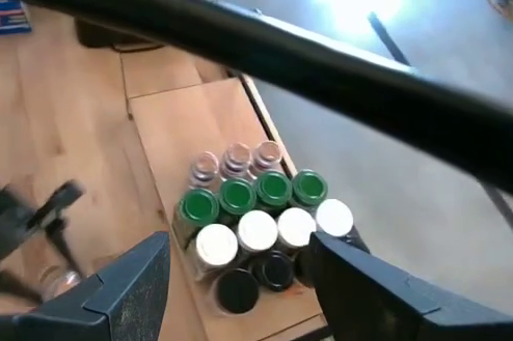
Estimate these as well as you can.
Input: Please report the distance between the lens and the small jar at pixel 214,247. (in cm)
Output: ~35.4cm.
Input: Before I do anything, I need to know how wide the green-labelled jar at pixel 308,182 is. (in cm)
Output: ~4.4cm.
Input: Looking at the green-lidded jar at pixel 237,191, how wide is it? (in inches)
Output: ~1.6in.
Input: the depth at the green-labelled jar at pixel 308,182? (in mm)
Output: ~405mm.
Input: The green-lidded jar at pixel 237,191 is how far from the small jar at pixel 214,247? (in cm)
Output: ~7.1cm.
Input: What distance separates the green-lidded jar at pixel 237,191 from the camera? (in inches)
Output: ~15.1in.
